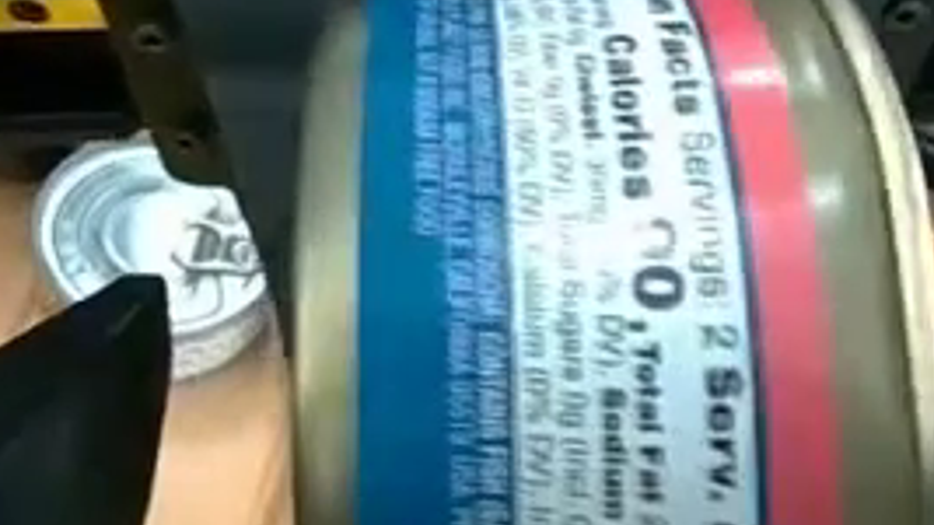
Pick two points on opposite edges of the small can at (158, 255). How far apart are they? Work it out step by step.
Actual size ≈ 8.8 cm
Edge pixels: (50, 179), (263, 328)
Size in the image = √((263 - 50)² + (328 - 179)²) = 260 px
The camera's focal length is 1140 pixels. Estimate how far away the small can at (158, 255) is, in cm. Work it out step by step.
Depth = focal length · actual size / size in the image = 1140 · 8.8 / 260 = 38.6 cm
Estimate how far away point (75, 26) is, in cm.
16.6
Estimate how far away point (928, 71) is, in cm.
17.3
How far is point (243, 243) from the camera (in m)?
0.389
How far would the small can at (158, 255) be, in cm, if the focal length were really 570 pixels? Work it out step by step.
Depth = focal length · actual size / size in the image = 570 · 8.8 / 260 = 19.3 cm
